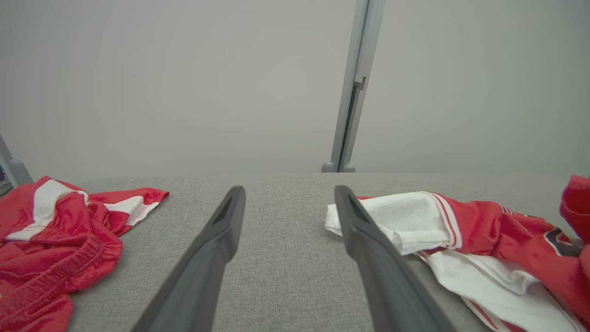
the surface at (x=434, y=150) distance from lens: 743mm
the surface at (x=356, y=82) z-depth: 628mm
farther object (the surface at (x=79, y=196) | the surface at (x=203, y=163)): the surface at (x=203, y=163)
